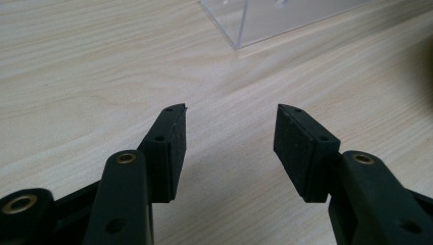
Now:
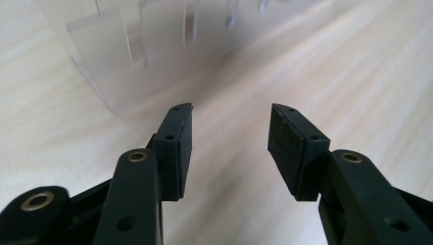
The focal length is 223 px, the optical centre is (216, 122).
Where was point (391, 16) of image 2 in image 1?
out of view
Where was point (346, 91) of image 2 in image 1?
out of view
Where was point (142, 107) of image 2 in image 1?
[256, 48]
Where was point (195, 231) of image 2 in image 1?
hidden
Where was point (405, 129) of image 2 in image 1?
out of view
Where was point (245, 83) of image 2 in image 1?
[356, 45]
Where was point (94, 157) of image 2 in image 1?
[215, 81]
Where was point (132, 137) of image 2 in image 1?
[247, 71]
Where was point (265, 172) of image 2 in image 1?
[372, 128]
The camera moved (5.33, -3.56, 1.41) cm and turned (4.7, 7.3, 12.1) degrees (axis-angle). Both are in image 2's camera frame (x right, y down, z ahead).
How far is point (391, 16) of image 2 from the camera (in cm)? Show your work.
Same point in image 1: out of view, so can't triangulate
Depth by eye ≈ 26.8 cm
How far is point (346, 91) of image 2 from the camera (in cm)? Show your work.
Same point in image 1: out of view, so can't triangulate
Depth by eye ≈ 19.1 cm
